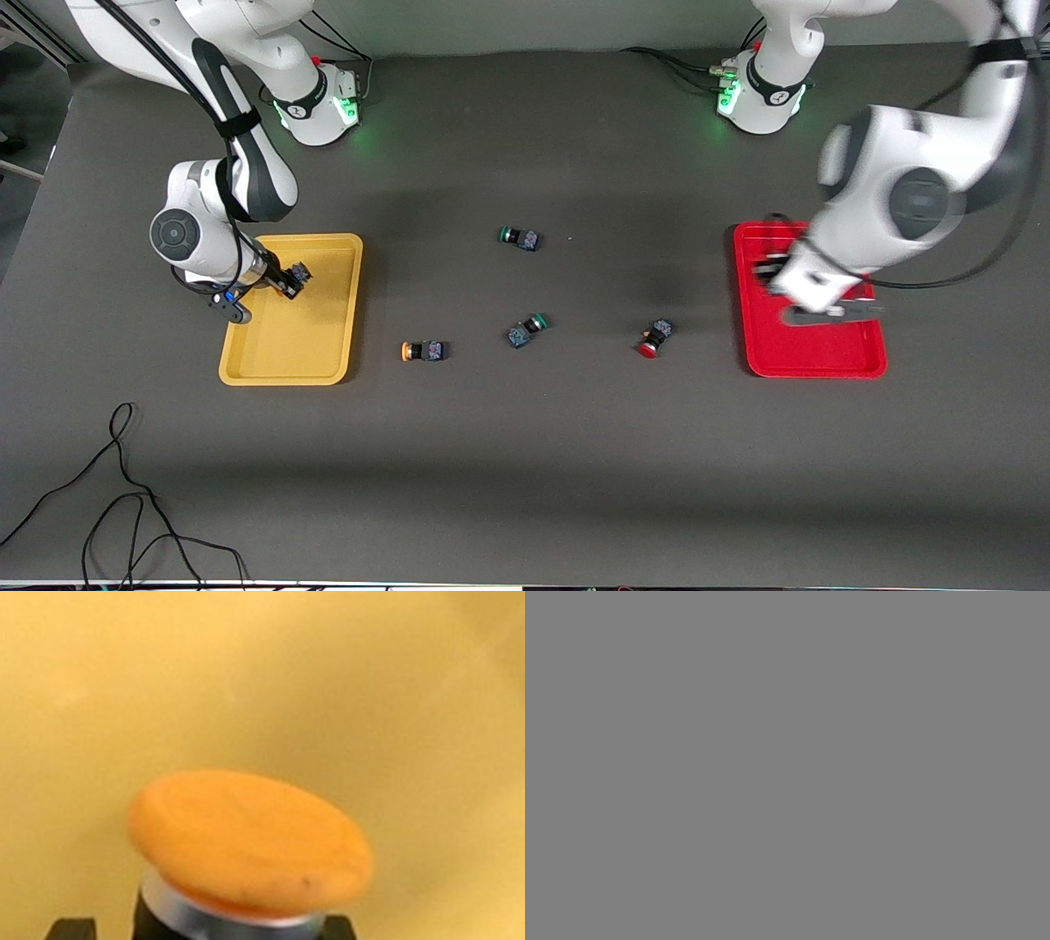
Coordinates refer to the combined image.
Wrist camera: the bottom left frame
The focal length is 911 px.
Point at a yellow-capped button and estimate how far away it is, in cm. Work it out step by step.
Location: (252, 845)
Opposite edges: (127, 815), (373, 876)
Size in pixels = √((373 − 127)² + (876 − 815)²) = 253 px
True size ≈ 4.0 cm
Distance = focal length × true size ÷ size in pixels = 911 × 4.0 ÷ 253 = 14.4 cm
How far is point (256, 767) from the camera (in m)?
0.204
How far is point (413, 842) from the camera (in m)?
0.215
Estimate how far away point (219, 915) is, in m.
0.130
